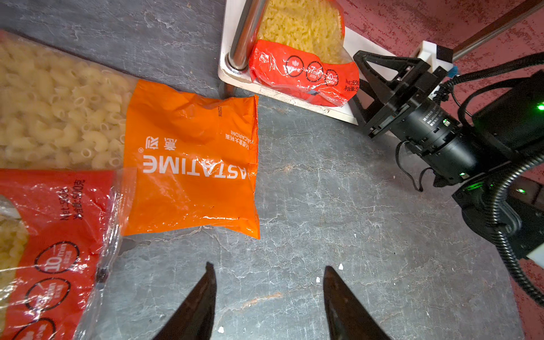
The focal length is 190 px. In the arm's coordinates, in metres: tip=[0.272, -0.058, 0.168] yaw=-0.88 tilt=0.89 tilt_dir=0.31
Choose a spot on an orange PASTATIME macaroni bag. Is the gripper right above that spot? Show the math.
Orange PASTATIME macaroni bag: at (191, 138)
Going straight down, the gripper lands at: (212, 257)
Offset right in the picture ≈ -0.040 m
Offset up in the picture ≈ 0.111 m
Picture right, in the arm's axes = (cos(yaw), sin(yaw)) = (cos(-0.88), sin(-0.88)) = (0.637, -0.771)
Picture up, in the arm's axes = (-sin(yaw), cos(yaw)) = (0.771, 0.637)
Move = offset right × picture right + offset up × picture up = -0.040 × (0.637, -0.771) + 0.111 × (0.771, 0.637) = (0.060, 0.102) m
Goal = tip + move = (0.272, -0.058) + (0.060, 0.102) = (0.332, 0.044) m
Length of the move = √(0.060² + 0.102²) = 0.118 m
Lined up (within 0.02 m)? 0.118 ≥ 0.02, so no
